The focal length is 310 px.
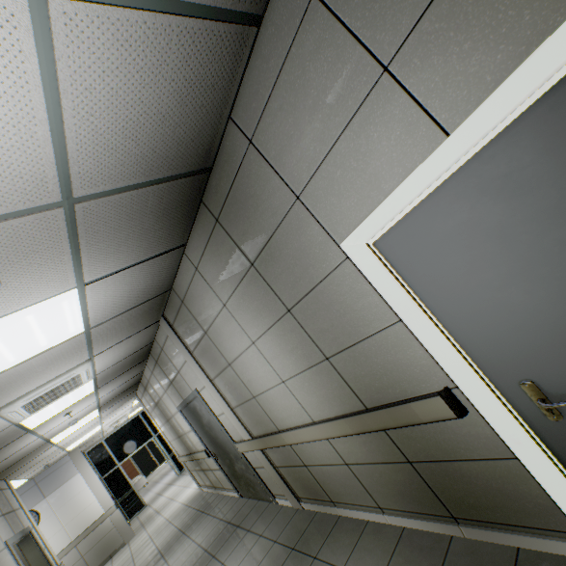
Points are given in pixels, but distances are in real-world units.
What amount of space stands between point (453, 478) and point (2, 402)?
4364 millimetres

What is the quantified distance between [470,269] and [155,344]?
530cm

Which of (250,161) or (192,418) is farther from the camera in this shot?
(192,418)

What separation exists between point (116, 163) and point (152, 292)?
2.10 m

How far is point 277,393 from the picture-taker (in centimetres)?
327

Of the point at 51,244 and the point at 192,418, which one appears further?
the point at 192,418

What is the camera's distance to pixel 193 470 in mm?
8432

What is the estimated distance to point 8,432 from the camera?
4.35m

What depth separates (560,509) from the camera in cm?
164

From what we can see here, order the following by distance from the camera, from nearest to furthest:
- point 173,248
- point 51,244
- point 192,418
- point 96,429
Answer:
point 51,244, point 173,248, point 192,418, point 96,429

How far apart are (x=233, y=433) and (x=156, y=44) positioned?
4818 mm

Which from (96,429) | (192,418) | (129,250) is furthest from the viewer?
(96,429)

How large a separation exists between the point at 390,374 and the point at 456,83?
5.42 feet

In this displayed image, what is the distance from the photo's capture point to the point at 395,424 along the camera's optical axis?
2159mm

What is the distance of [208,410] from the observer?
505 centimetres

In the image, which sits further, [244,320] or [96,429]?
[96,429]

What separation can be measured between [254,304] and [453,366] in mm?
1678

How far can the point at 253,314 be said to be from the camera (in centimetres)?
291

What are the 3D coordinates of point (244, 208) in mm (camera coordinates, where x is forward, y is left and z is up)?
(2329, 286, 559)

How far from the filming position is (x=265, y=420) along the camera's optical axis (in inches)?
149

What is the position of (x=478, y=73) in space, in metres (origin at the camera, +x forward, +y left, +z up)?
(1.11, -0.72, 0.77)

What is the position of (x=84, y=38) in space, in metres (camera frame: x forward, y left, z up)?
(1.16, 0.73, 0.90)

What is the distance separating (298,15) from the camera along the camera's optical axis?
1.46 m
